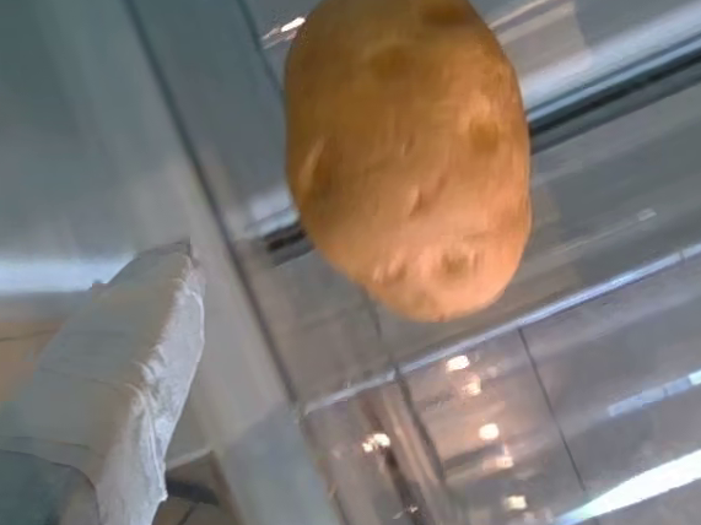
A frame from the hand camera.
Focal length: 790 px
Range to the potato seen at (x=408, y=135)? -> Maybe 18.4 centimetres.
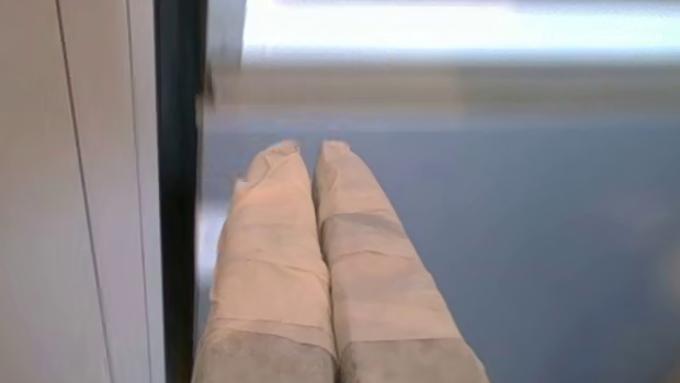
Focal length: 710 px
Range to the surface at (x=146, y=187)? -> Maybe 67.2 centimetres.
